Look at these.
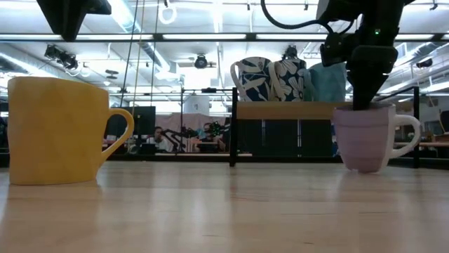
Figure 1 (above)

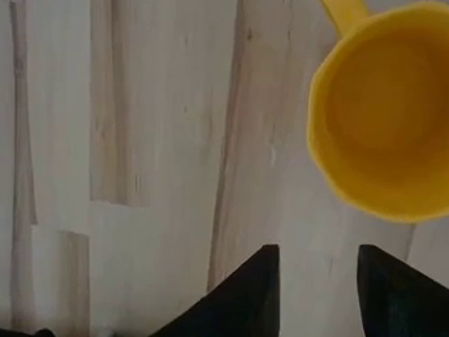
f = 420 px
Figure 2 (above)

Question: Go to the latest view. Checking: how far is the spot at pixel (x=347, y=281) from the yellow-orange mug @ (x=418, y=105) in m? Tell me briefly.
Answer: Roughly 0.132 m in a straight line.

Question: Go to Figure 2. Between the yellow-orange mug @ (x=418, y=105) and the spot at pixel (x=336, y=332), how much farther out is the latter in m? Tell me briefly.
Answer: Roughly 0.058 m farther from the camera.

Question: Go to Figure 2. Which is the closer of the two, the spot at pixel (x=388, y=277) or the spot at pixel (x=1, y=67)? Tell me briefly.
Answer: The spot at pixel (x=388, y=277).

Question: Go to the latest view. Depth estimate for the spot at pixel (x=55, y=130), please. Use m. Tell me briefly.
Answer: 0.312 m.

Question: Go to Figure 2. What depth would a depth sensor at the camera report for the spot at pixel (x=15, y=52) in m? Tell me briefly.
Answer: Estimated at 0.304 m.

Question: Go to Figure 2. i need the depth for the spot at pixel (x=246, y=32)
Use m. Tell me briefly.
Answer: Approximately 0.265 m.

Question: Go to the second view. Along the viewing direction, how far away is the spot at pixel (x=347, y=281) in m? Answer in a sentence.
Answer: I'd estimate 0.291 m.

